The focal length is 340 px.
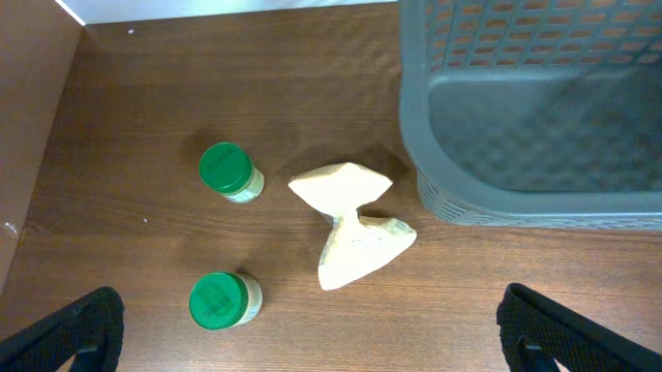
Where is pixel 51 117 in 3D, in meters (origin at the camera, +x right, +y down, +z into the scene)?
(-0.510, -0.126, 0.602)

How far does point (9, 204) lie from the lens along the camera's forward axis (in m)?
0.533

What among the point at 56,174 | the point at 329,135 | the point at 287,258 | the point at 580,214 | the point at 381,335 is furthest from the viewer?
the point at 56,174

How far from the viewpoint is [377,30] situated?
1.900ft

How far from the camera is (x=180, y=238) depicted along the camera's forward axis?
51.2 cm

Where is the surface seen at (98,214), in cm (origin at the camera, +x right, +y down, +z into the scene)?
(-38.0, 4.5, 54.1)

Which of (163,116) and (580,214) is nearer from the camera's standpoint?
(580,214)

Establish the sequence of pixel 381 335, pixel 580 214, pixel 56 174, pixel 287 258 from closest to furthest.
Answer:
1. pixel 580 214
2. pixel 381 335
3. pixel 287 258
4. pixel 56 174

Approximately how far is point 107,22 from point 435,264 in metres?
0.758

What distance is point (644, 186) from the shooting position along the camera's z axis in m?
0.423

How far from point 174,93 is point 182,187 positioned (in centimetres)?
18.1

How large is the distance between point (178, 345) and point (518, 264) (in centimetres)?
47.9

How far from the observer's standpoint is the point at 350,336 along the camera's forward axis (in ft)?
1.449

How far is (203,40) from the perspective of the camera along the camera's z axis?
24.41 inches

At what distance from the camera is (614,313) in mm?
412

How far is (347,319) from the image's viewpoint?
448 mm

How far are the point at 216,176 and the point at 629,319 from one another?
54.8 centimetres

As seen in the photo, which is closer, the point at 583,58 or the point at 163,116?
the point at 583,58

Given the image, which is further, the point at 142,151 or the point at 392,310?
the point at 142,151

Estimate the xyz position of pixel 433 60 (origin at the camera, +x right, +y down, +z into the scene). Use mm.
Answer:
(144, -181, 478)

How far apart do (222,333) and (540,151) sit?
1.648 feet

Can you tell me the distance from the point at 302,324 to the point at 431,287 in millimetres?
181

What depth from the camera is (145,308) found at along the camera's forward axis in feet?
1.598
